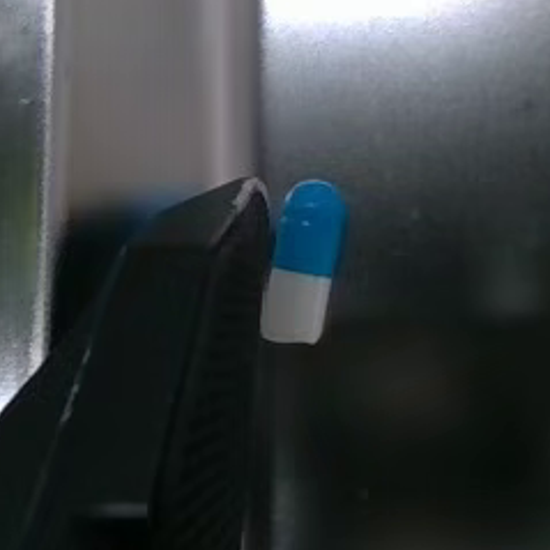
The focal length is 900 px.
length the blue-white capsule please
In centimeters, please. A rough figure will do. It's about 2 centimetres long.
